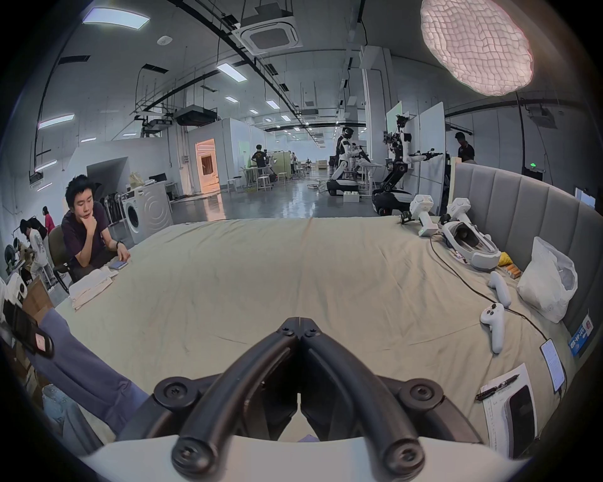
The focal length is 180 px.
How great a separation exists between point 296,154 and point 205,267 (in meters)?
6.73

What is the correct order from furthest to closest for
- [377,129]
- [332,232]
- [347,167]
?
[377,129] → [347,167] → [332,232]

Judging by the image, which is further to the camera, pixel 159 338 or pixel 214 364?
pixel 159 338

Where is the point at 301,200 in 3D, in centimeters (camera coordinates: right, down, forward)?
(-0.3, -86.2, 375.0)

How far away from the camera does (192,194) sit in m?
6.37

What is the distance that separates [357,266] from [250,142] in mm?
7573

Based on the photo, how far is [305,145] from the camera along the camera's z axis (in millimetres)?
6169

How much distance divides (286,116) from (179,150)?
4.56m

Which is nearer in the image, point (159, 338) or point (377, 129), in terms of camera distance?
point (159, 338)

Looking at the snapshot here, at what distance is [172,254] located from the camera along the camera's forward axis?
665 mm

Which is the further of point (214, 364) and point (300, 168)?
point (300, 168)

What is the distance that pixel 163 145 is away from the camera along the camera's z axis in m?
5.06

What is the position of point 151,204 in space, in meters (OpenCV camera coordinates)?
(-2.126, -0.525, 1.896)

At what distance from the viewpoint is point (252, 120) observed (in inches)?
244.18

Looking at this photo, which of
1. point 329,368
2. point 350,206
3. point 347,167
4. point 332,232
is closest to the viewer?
point 329,368

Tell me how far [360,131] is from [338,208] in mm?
5004

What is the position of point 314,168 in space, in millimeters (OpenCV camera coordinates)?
(456, -2675, 6186)

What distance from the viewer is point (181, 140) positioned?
542.7cm

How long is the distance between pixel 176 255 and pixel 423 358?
891 millimetres

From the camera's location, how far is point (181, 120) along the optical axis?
454.7 cm

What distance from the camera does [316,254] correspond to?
610 mm

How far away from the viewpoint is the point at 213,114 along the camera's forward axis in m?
5.28

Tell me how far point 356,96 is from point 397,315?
24.371 ft
